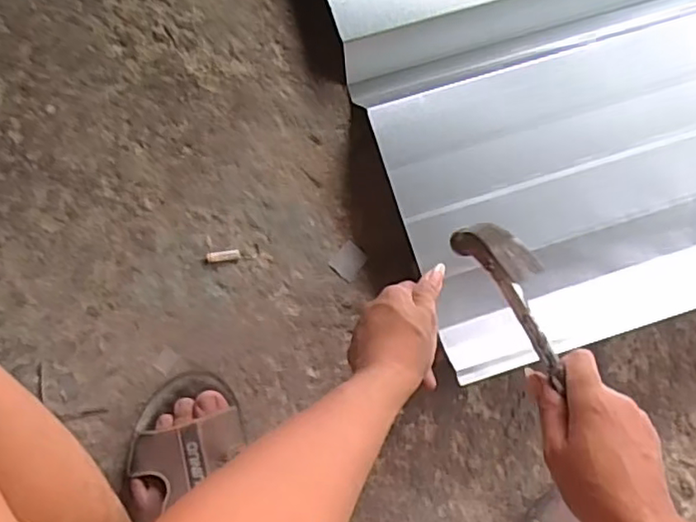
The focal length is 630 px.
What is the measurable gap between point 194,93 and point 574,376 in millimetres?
438

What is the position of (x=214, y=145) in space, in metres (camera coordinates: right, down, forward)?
(-0.132, -0.114, 0.623)

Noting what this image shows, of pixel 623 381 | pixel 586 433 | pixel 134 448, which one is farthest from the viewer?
pixel 623 381

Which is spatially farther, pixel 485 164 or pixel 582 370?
pixel 485 164

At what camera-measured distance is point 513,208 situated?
602 millimetres

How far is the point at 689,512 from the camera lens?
598mm

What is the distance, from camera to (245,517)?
0.29m

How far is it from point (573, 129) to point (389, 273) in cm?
22.8

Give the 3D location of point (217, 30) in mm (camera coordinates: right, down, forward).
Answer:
(-132, -232, 636)

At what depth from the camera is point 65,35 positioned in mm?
629

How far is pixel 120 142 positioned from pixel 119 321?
175 millimetres

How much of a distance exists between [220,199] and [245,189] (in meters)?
0.03

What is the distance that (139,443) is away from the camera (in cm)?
55.0

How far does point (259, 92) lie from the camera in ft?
2.07

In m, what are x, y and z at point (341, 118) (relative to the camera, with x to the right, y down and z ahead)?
(-0.007, -0.143, 0.631)

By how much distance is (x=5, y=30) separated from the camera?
62.9 cm

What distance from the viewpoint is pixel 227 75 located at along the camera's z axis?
0.63 metres

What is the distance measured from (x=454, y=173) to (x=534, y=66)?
0.435ft

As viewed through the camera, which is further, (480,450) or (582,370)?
(480,450)

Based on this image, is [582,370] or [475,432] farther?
[475,432]

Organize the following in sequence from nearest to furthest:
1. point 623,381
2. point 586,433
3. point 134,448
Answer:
point 586,433, point 134,448, point 623,381

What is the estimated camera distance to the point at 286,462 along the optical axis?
0.33 meters

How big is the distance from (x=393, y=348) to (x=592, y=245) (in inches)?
9.29
